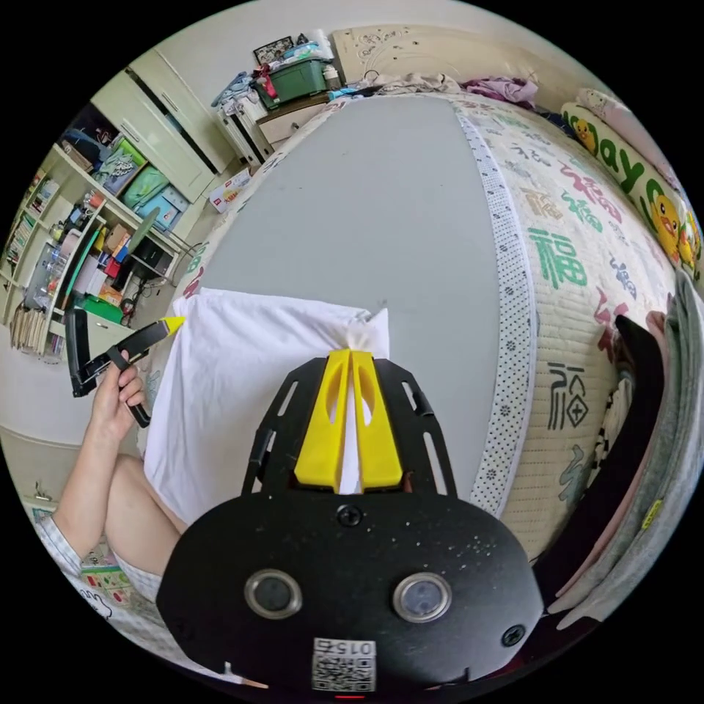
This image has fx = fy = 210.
Prompt: Distance from camera: which is greater, pixel [259, 380] or pixel [412, 448]? Answer in a sentence.
Response: My answer is pixel [259, 380].

Prompt: Calculate the distance from pixel [321, 196] to the grey board at [367, 205]. Tell me briefly.
Response: Estimated: 3.5 in.

Prompt: What distance separates pixel [332, 306] from the camera? Tell me briefly.
Response: 7.8 in, roughly.

